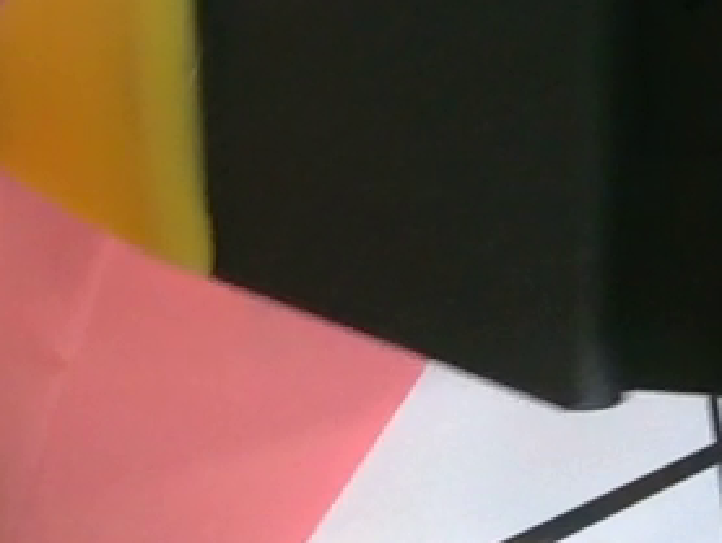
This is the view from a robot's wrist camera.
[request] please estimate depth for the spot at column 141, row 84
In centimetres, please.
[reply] 8.5 cm.
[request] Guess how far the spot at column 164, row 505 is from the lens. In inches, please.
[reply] 4.8 in.
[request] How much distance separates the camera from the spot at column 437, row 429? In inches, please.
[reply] 6.0 in.
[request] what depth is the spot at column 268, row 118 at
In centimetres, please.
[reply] 8.2 cm.
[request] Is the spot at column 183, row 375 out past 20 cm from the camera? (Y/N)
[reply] N.
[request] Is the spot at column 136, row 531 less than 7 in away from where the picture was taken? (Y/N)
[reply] Y.
